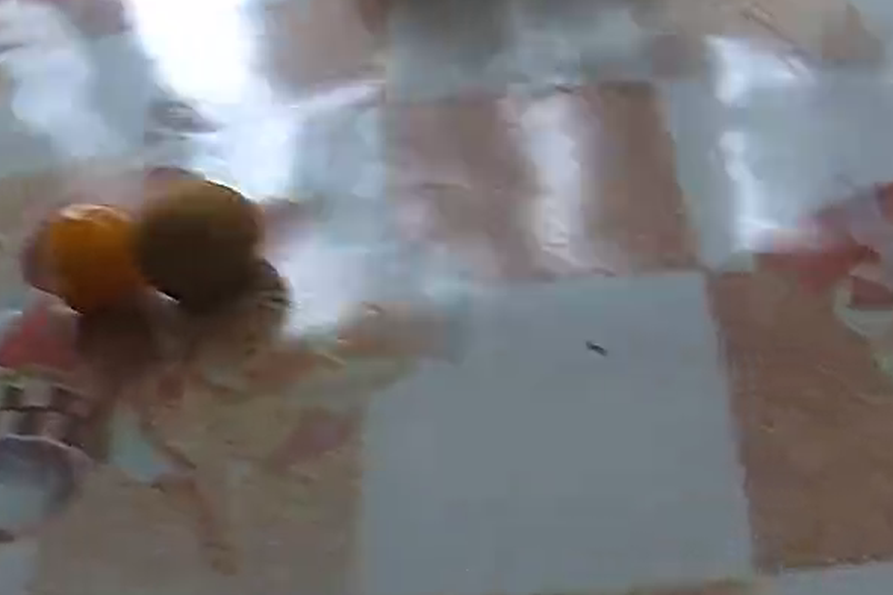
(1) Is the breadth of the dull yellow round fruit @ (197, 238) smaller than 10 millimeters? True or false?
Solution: False.
